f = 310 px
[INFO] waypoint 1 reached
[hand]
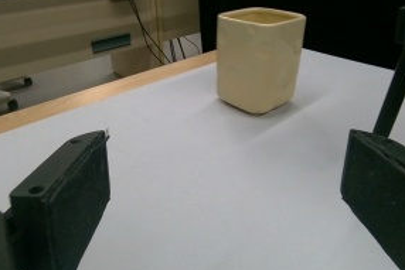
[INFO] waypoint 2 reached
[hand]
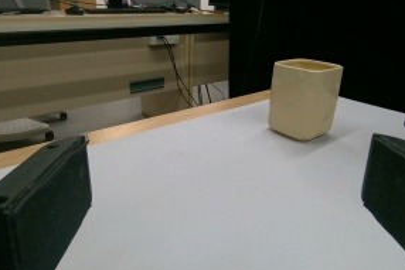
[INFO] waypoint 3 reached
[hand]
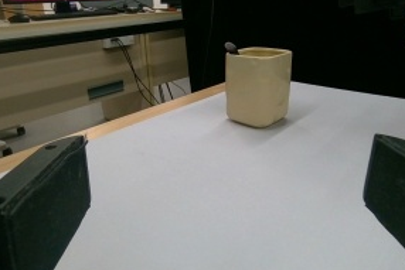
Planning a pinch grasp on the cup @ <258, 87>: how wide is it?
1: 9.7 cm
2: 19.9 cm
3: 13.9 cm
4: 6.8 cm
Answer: 1
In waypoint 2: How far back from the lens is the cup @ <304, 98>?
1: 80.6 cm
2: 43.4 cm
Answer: 2
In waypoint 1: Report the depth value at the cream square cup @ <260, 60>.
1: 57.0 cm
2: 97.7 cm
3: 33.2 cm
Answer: 3
